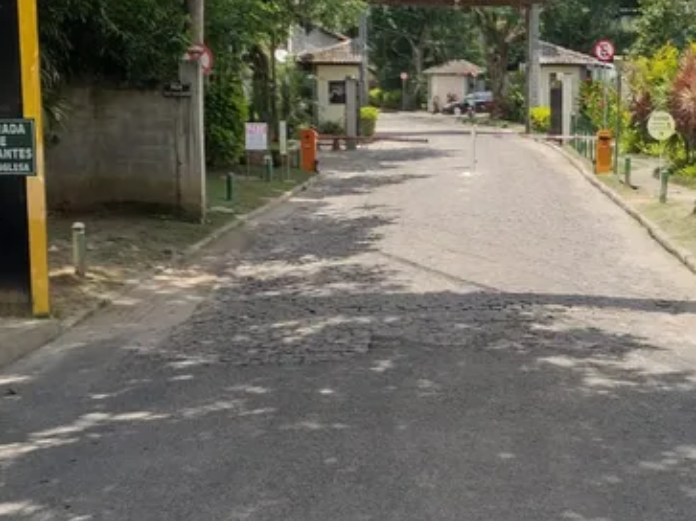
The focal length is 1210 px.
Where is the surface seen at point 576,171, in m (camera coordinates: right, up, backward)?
(5.20, 2.03, -27.12)

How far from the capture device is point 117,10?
16.9 metres

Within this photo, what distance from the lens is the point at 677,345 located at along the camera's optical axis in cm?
933

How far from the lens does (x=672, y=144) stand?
23816 millimetres

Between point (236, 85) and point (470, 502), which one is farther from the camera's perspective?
point (236, 85)

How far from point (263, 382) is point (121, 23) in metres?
10.0

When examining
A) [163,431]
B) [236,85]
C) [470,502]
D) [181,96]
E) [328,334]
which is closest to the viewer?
[470,502]

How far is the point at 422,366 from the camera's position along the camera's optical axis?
8477mm

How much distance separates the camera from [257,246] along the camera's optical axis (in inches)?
614

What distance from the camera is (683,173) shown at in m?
22.6

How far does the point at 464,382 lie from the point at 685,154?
16451 mm

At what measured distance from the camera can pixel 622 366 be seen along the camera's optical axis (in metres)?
8.52

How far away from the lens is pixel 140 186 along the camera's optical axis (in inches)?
679

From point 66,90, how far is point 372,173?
10.4 m

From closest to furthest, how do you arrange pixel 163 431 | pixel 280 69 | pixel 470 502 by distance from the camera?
pixel 470 502
pixel 163 431
pixel 280 69

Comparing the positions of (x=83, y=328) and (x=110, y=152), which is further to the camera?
(x=110, y=152)

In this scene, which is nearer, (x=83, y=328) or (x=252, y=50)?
(x=83, y=328)

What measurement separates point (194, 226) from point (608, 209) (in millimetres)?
7250

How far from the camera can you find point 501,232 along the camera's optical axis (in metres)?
16.4

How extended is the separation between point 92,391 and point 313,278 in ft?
15.5

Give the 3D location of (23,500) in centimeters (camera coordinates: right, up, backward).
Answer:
(-149, -112, -596)

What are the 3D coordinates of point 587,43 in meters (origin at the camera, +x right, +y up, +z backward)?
(11.44, 10.44, -56.51)

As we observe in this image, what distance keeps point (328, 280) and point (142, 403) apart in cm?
490
